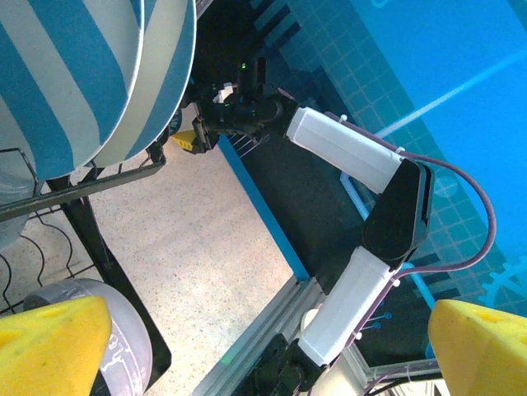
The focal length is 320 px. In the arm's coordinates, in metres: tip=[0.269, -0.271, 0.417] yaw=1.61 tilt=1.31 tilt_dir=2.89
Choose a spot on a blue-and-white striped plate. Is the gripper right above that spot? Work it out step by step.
Blue-and-white striped plate: at (169, 43)
Spot straight below the gripper: below the picture
Error right in the picture: about -0.046 m
Error up in the picture: about 0.185 m
Picture right, in the arm's axes = (cos(yaw), sin(yaw)) = (cos(1.61), sin(1.61)) = (-0.039, 0.999)
Picture up, in the arm's axes = (-sin(yaw), cos(yaw)) = (-0.999, -0.039)
Move = error right * picture right + error up * picture up = -0.046 * (-0.039, 0.999) + 0.185 * (-0.999, -0.039) = (-0.183, -0.053) m
Goal = tip + move = (0.269, -0.271) + (-0.183, -0.053) = (0.086, -0.324) m
Distance to move = sqrt((-0.183)^2 + (-0.053)^2) = 0.191 m
Lined up (within 0.02 m)? 0.191 >= 0.02, so no
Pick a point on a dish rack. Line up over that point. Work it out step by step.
Dish rack: at (67, 197)
Spot straight below the gripper: below the picture
Error right in the picture: about -0.044 m
Error up in the picture: about 0.112 m
Picture right, in the arm's axes = (cos(yaw), sin(yaw)) = (cos(1.61), sin(1.61)) = (-0.039, 0.999)
Picture up, in the arm's axes = (-sin(yaw), cos(yaw)) = (-0.999, -0.039)
Move = error right * picture right + error up * picture up = -0.044 * (-0.039, 0.999) + 0.112 * (-0.999, -0.039) = (-0.110, -0.048) m
Goal = tip + move = (0.269, -0.271) + (-0.110, -0.048) = (0.159, -0.319) m
Distance to move = sqrt((-0.110)^2 + (-0.048)^2) = 0.120 m
Lined up already (within 0.02 m)? 0.120 >= 0.02, so no
